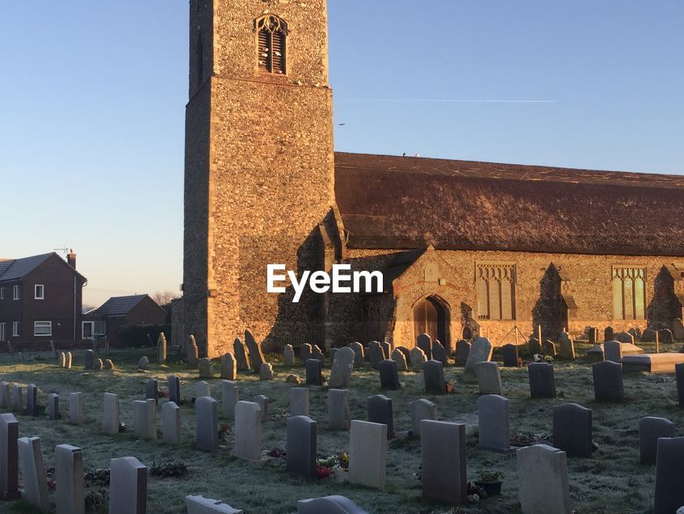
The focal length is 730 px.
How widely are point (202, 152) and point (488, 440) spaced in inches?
830

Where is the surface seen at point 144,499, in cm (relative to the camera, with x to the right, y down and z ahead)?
(-170, 211, 644)

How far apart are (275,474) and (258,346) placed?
14.6 metres

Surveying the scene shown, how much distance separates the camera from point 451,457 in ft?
25.4

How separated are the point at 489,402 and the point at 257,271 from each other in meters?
18.3

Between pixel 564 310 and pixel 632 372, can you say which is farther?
pixel 564 310

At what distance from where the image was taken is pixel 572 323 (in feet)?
93.9

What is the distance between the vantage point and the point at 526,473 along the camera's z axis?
7147mm

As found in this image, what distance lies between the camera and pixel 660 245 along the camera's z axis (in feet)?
103

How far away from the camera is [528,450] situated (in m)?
7.20

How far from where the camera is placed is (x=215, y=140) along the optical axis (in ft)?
91.6

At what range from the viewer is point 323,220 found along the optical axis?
2869 cm

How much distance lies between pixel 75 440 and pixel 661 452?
957cm

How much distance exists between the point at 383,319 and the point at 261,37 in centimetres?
1249

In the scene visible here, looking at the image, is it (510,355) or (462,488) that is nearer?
(462,488)

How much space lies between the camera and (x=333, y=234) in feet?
91.9

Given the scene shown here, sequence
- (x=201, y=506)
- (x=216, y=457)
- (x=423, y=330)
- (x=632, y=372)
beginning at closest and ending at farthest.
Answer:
(x=201, y=506), (x=216, y=457), (x=632, y=372), (x=423, y=330)

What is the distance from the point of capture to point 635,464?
885 cm

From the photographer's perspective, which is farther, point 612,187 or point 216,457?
point 612,187

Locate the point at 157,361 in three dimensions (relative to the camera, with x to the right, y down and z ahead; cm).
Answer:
(-696, 398, 2831)

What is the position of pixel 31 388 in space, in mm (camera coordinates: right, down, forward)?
(-6676, 2845, 16288)

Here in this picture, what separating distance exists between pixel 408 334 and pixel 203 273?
27.6ft

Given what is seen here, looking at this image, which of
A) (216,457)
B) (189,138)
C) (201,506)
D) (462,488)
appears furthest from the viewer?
(189,138)
